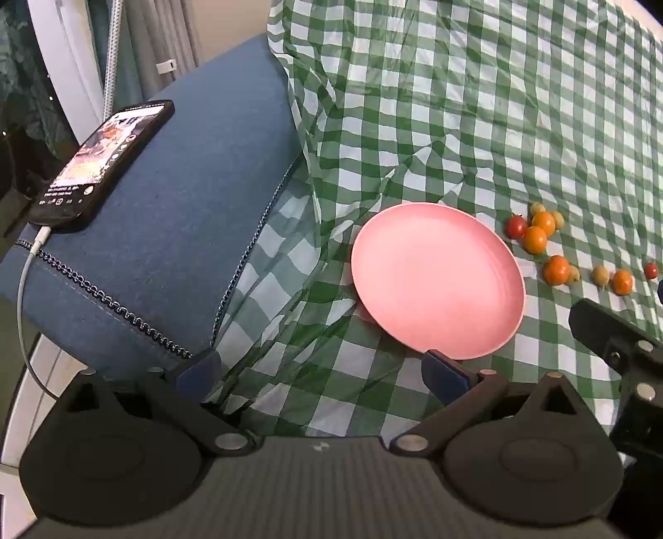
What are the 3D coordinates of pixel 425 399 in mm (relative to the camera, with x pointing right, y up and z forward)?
(93, -111, 253)

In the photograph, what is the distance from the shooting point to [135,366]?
16.4cm

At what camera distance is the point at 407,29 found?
40.8 centimetres

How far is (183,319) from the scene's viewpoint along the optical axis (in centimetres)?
20.3

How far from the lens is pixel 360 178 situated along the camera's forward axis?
16.24 inches

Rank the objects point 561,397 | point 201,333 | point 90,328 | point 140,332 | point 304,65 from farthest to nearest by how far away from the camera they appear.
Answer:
point 304,65 > point 201,333 > point 140,332 > point 90,328 > point 561,397

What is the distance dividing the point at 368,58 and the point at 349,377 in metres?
0.505

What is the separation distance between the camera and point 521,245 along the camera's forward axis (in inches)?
14.28

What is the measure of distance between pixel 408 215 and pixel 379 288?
0.108 meters

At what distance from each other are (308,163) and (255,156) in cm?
6.5

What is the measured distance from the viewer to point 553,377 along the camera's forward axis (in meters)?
0.078

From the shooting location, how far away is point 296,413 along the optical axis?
0.246 m

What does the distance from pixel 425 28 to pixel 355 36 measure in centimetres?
13.5

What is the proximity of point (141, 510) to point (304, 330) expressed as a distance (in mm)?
248

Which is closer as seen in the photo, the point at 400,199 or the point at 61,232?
the point at 61,232

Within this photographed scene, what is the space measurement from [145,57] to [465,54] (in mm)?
693

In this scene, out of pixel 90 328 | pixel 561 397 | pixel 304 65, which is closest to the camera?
pixel 561 397

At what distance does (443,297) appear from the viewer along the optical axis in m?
0.308

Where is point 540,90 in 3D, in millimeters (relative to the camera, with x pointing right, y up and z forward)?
(414, 355, 396)

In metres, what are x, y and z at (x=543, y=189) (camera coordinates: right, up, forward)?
(0.380, 0.150, 0.415)

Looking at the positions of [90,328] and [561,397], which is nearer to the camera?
[561,397]

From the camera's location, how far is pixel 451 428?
6.3cm

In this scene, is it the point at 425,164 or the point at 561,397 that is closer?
the point at 561,397
